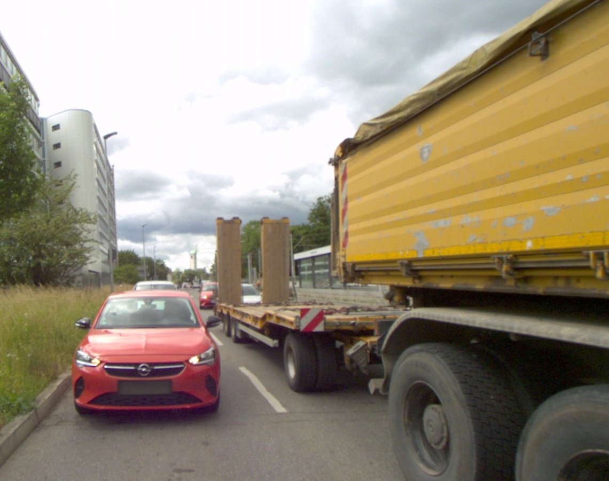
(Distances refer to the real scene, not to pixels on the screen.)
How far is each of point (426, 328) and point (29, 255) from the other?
18.0 m

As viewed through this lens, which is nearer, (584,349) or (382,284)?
(584,349)

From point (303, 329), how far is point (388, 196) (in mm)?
2854

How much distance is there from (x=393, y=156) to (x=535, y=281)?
53.9 inches

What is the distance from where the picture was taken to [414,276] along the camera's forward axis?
130 inches

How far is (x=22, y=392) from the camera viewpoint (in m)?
5.04

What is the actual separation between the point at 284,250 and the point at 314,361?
31.3 feet

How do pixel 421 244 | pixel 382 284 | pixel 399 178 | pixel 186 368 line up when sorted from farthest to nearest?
1. pixel 186 368
2. pixel 382 284
3. pixel 399 178
4. pixel 421 244

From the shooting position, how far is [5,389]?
514 cm

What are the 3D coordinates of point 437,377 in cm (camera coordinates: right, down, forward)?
(77, 85, 329)

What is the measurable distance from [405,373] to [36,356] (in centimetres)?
622

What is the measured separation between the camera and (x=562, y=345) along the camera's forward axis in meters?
2.90

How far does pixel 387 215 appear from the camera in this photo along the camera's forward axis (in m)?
3.64

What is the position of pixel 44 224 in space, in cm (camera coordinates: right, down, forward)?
(-1083, -81, 1854)

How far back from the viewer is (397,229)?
348 centimetres

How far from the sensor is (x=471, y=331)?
363 centimetres

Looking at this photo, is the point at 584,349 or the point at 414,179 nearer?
the point at 584,349

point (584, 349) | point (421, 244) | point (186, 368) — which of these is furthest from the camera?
point (186, 368)

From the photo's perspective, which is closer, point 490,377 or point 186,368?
point 490,377

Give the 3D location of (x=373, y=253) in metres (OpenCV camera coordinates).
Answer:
(0.45, 0.11, 3.83)

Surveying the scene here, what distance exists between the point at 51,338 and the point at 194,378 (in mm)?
3928

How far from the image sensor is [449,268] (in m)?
2.91

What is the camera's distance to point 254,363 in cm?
956
